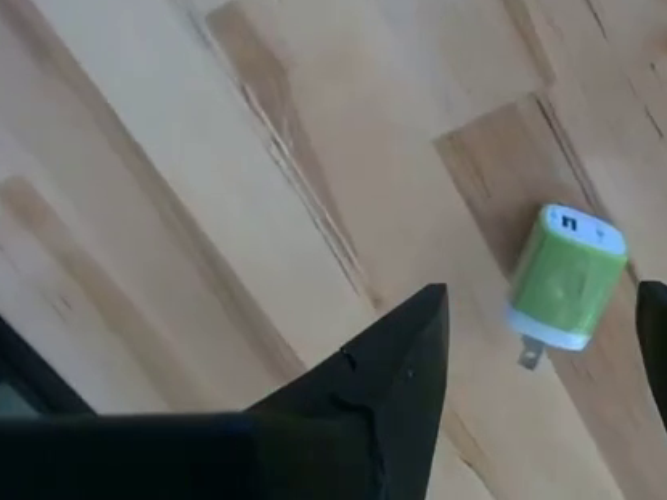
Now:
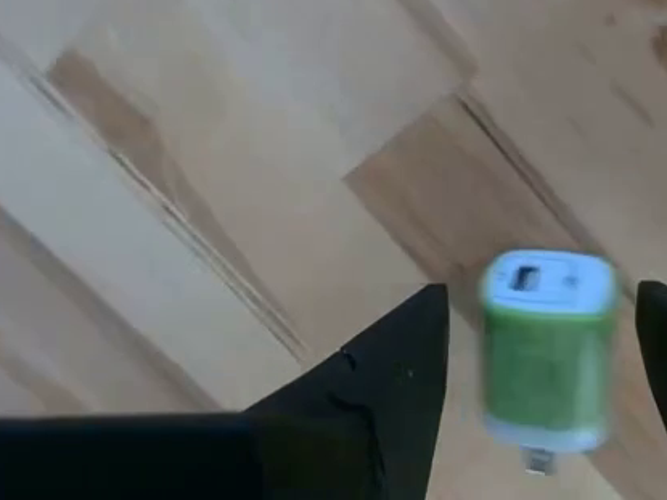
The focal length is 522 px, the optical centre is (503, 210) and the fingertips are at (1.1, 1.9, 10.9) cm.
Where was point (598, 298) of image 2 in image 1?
[619, 246]
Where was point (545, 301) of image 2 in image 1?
[586, 241]
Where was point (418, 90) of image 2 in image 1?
[508, 87]
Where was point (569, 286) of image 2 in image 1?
[598, 235]
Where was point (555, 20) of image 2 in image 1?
[616, 59]
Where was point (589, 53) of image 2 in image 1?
[633, 85]
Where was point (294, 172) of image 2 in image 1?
[395, 129]
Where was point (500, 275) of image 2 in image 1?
[552, 215]
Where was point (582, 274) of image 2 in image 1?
[606, 231]
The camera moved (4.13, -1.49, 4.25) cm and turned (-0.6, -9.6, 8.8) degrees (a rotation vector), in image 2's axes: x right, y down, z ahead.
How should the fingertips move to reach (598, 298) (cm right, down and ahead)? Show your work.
Match in image 1: (619, 246)
Lens distortion: small
Without the rotation = (619, 246) rotated by (0.6, 9.6, -8.8) degrees = (719, 216)
Parallax in x = 719 − 598 = 121 px
Pixels from centre = 719 − 503 = 216 px
Depth = (focal length × move right − pixels from centre × move ahead) / parallax = (522 × 4.13 − 216 × 4.25) / 121 = (2155.86 − 918) / 121 = 1237.86 / 121 = 10.2 cm
Right of the camera = (x − centre x) × depth / focal length = (598 − 503) × 10.2 / 522 = 1.9 cm
Down from the camera = (y − centre y) × depth / focal length = (298 − 210) × 10.2 / 522 = 1.7 cm
From the fingertips = (right, down, depth) − fingertips = (1.9, 1.7, 10.2) − (1.1, 1.9, 10.9) = (0.8, -0.2, -0.7) cm
Would closing now pinch that exact spot? yes
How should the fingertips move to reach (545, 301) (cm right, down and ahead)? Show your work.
Match in image 1: (586, 241)
Lens distortion: small
Without the rotation = (586, 241) rotated by (0.6, 9.6, -8.8) degrees = (682, 216)
Parallax in x = 682 − 545 = 137 px
Pixels from centre = 682 − 503 = 179 px
Depth = (focal length × move right − pixels from centre × move ahead) / parallax = (522 × 4.13 − 179 × 4.25) / 137 = (2155.86 − 760.75) / 137 = 1395.11 / 137 = 10.2 cm
Right of the camera = (x − centre x) × depth / focal length = (545 − 503) × 10.2 / 522 = 0.8 cm
Down from the camera = (y − centre y) × depth / focal length = (301 − 210) × 10.2 / 522 = 1.8 cm
From the fingertips = (right, down, depth) − fingertips = (0.8, 1.8, 10.2) − (1.1, 1.9, 10.9) = (-0.3, -0.1, -0.7) cm
Would closing now pinch that exact spot? yes
